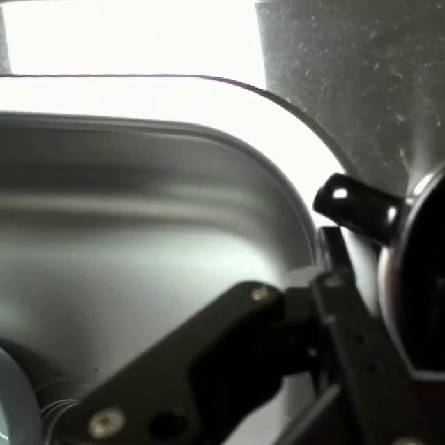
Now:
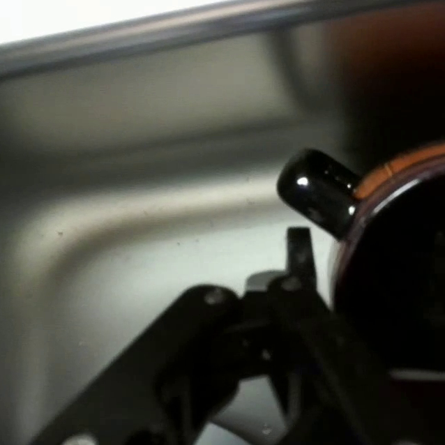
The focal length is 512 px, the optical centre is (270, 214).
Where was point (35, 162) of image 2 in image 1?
out of view
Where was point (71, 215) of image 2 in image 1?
out of view
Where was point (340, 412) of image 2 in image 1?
on the gripper
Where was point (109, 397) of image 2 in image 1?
on the gripper
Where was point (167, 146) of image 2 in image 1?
out of view
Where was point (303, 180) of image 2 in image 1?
moved
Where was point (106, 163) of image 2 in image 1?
out of view
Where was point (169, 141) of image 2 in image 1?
out of view
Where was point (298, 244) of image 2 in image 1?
on the gripper
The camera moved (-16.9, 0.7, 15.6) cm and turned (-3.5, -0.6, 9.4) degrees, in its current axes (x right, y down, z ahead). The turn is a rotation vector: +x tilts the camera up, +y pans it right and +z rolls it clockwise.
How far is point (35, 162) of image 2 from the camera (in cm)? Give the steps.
In image 1: out of view, so can't triangulate
Estimated depth ≈ 25.0 cm
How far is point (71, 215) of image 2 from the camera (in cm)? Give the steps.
In image 1: out of view, so can't triangulate
Estimated depth ≈ 27.0 cm
